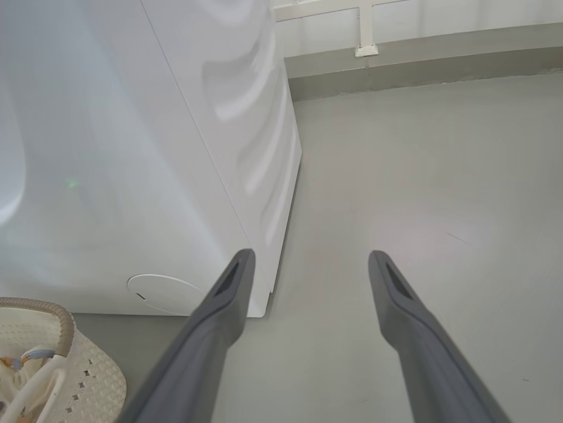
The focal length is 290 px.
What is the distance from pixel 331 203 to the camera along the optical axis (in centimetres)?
51.4

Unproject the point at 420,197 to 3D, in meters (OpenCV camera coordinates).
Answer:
(0.233, -0.024, 0.475)

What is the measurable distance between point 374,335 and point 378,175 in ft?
1.006

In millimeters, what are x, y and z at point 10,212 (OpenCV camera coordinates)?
(-256, 1, 284)

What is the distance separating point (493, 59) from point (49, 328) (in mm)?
1006

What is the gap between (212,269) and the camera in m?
0.294

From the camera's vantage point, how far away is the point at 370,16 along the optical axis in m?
0.740

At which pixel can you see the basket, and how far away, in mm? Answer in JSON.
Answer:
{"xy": [46, 308], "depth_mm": 317}

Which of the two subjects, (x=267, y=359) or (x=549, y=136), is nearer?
(x=267, y=359)

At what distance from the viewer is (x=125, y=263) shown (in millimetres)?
313

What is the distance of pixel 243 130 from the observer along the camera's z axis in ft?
1.066

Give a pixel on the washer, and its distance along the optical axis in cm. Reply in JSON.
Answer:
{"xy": [134, 146], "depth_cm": 19.7}

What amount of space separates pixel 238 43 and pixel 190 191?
19.3 centimetres

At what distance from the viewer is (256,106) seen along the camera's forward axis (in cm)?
36.9

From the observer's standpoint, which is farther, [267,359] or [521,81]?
[521,81]

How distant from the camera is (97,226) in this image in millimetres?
271

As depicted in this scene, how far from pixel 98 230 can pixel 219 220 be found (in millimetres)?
111

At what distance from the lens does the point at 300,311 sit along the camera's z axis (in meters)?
0.378

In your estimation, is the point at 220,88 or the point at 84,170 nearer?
the point at 84,170
